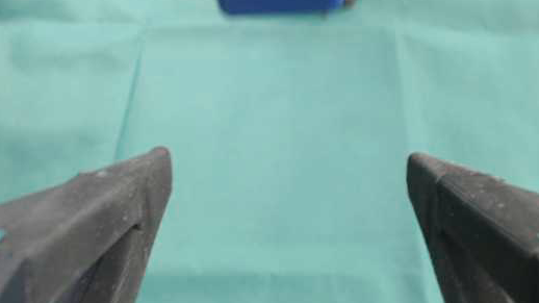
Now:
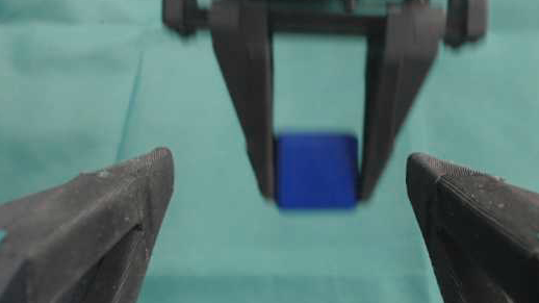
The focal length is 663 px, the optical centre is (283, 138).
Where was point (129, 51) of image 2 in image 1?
[128, 50]
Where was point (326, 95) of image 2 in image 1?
[324, 94]
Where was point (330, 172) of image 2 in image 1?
moved
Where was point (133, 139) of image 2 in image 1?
[132, 137]
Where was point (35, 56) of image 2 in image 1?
[34, 54]
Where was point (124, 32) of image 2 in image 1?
[123, 31]
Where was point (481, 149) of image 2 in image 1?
[478, 149]
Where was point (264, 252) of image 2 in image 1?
[262, 250]
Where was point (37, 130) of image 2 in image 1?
[36, 128]
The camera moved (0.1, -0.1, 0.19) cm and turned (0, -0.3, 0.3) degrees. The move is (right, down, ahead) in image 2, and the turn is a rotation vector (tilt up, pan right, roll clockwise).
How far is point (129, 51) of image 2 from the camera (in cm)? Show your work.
Match in image 1: (128, 50)
Lens distortion: small
Without the rotation = (128, 50) rotated by (0, 0.3, -0.3) degrees = (131, 51)
Parallax in x = 131 - 129 = 2 px, too small to triangulate
Estimated depth ~ 60.2 cm
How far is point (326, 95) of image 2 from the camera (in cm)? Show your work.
Match in image 1: (324, 94)
Lens distortion: small
Without the rotation = (324, 94) rotated by (0, 0.3, -0.3) degrees = (327, 94)
Parallax in x = 327 - 326 = 1 px, too small to triangulate
Estimated depth ~ 57.0 cm
